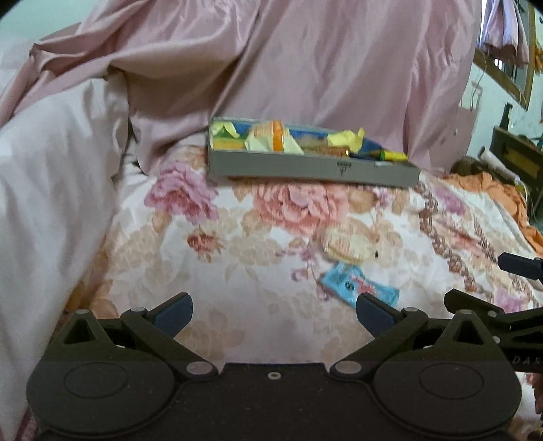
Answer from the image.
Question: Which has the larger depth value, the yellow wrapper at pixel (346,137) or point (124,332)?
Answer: The yellow wrapper at pixel (346,137).

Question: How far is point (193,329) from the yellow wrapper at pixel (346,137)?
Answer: 52 centimeters.

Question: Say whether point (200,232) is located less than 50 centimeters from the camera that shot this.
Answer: Yes.

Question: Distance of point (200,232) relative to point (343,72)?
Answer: 50 centimeters.

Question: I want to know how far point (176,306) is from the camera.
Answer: 11 centimeters.

